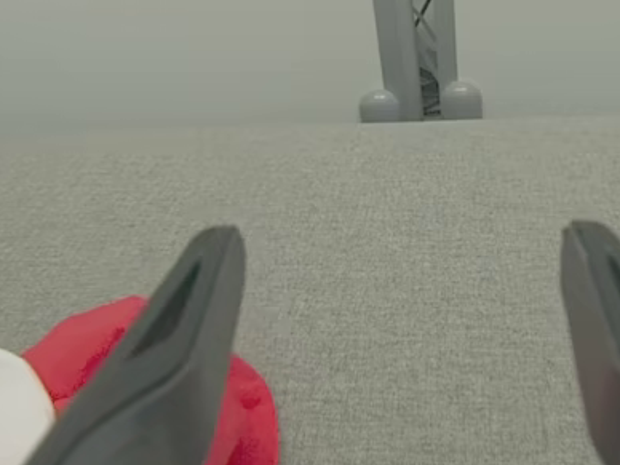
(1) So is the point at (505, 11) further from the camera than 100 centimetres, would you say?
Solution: no
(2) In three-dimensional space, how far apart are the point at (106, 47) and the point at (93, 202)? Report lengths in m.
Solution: I get 0.389 metres.
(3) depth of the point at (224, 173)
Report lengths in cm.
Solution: Depth: 40.5 centimetres.
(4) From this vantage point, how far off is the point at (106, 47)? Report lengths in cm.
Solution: Its depth is about 74.6 centimetres.
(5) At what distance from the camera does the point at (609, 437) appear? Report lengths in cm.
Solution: It's 8.4 centimetres away.
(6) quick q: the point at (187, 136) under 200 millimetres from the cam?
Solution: no
